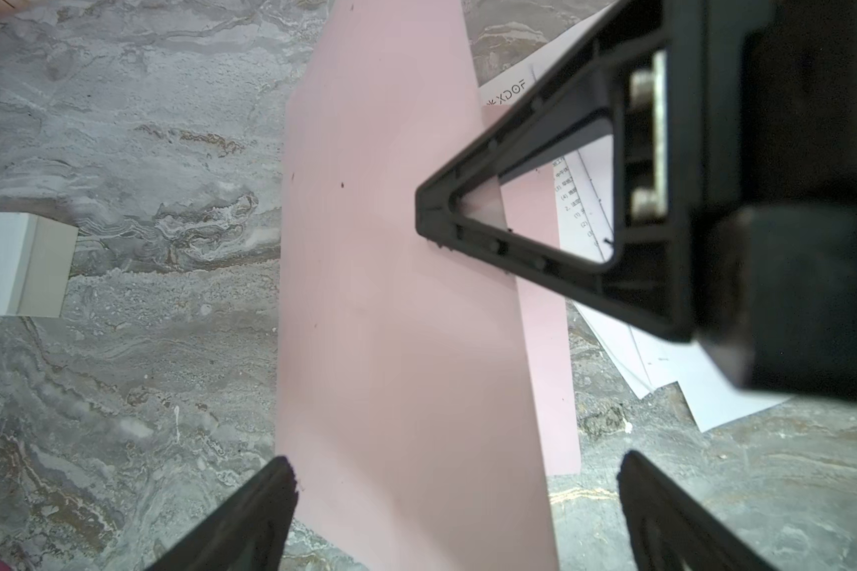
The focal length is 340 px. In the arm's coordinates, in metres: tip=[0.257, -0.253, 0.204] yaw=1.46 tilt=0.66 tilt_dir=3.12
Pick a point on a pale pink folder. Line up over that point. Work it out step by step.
Pale pink folder: at (549, 407)
Where the gripper would land: (467, 390)
Offset right in the image ≈ 0.068 m
Offset up in the image ≈ -0.013 m
Image right, in the arm's axes = (cos(yaw), sin(yaw)) = (cos(1.46), sin(1.46)) = (0.111, 0.994)
Image up, in the arm's axes = (-sin(yaw), cos(yaw)) = (-0.994, 0.111)
Move = offset right × image right + offset up × image up = 0.068 × (0.111, 0.994) + (-0.013) × (-0.994, 0.111) = (0.020, 0.066) m
New position = tip + move = (0.257, -0.253) + (0.020, 0.066) = (0.277, -0.187) m
Length of the move = √(0.020² + 0.066²) = 0.069 m
Lined up to begin with (within 0.02 m)? 0.069 ≥ 0.02, so no
